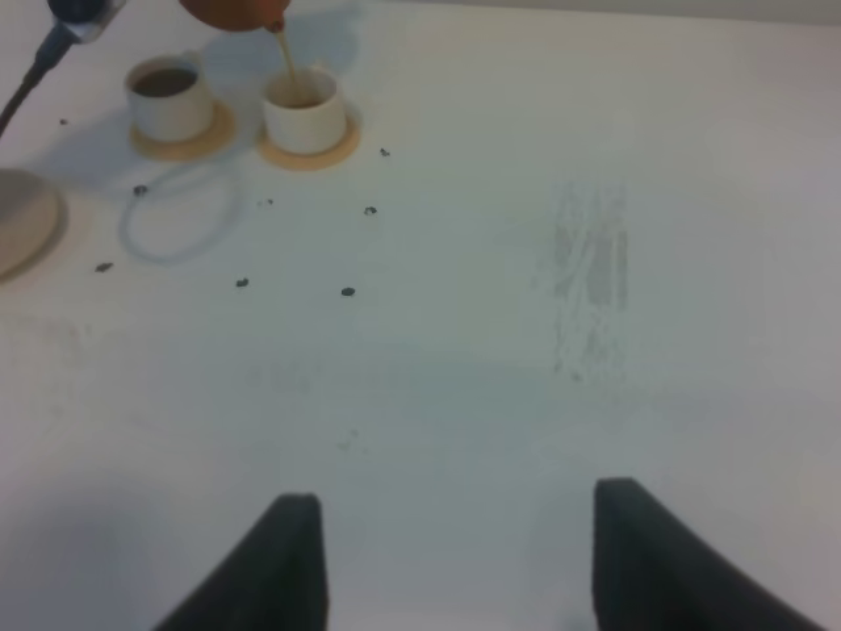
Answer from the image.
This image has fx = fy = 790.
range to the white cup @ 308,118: 52.3 centimeters
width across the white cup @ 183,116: 5.2 centimeters
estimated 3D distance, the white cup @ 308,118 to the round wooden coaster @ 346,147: 4.3 centimeters
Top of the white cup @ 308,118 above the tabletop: 4.7 centimeters
